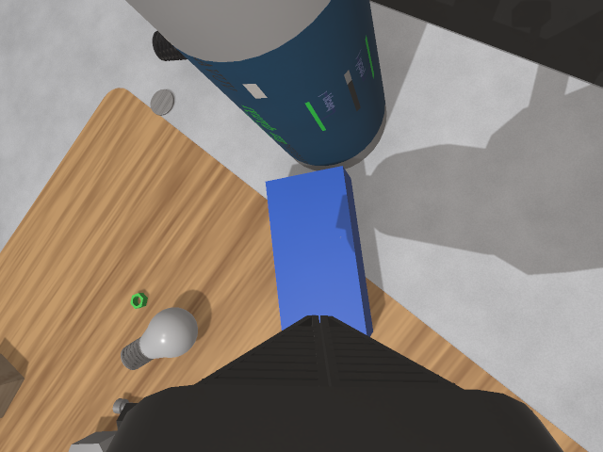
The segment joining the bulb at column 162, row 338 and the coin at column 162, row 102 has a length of 17cm.
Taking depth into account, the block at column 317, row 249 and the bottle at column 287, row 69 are 10cm apart.
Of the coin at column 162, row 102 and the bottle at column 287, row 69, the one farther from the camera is the coin.
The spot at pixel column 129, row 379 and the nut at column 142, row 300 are 6cm apart.
